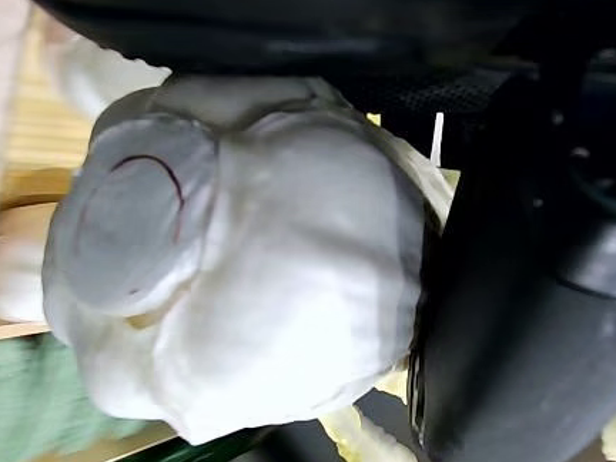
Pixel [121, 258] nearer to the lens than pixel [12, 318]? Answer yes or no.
yes
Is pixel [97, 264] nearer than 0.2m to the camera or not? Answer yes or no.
yes
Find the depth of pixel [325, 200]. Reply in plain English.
The camera is 0.059m from pixel [325, 200].
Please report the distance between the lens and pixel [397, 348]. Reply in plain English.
Around 0.062m.
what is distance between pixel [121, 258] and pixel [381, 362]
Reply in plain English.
About 0.039m.
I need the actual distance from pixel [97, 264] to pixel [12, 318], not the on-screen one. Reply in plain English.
Close to 0.244m.
